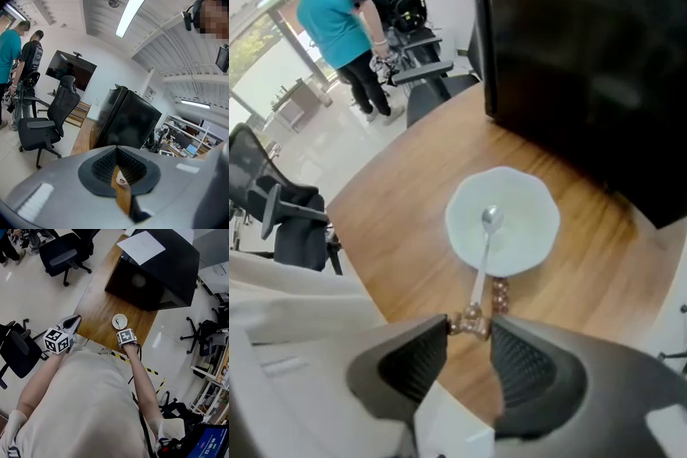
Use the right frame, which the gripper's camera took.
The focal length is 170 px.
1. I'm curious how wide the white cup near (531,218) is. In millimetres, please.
102 millimetres
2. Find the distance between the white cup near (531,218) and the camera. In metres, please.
0.145 metres
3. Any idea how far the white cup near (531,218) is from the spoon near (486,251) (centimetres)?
5.0 centimetres
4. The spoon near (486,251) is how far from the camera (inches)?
5.7 inches
